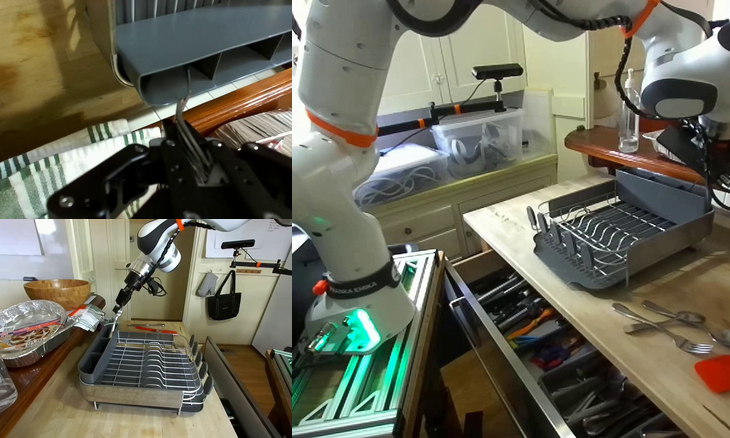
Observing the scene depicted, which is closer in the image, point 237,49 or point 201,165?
point 201,165

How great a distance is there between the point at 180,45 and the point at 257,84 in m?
0.223

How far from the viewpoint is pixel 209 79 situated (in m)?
0.273

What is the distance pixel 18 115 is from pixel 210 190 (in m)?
0.358

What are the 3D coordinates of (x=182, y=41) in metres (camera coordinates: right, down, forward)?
(0.039, -0.072, 0.240)

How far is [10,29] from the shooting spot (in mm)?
264

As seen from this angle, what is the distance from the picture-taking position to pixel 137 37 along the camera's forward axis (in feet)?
0.811

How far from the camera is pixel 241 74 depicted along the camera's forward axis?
0.939 ft

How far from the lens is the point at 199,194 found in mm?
81

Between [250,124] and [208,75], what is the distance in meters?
0.130

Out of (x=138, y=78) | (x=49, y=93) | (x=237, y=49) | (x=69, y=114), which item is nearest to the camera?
(x=138, y=78)

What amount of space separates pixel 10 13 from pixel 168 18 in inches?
7.39

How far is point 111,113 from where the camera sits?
47.0 centimetres

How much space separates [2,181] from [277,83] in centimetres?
43.2

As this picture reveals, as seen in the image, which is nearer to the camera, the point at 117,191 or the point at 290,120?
the point at 117,191

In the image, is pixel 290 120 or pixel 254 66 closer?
pixel 254 66

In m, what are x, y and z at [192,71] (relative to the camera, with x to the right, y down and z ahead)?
(0.057, -0.047, 0.277)

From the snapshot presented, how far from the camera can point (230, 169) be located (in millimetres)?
98

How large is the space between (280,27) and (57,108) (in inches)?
13.64

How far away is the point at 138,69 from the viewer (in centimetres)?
20.1

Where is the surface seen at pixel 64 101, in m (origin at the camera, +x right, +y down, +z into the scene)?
(-0.144, -0.013, 0.386)

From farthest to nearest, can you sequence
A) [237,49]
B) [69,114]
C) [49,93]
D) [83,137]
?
[69,114] → [49,93] → [237,49] → [83,137]

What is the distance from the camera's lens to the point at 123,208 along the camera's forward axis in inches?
4.24
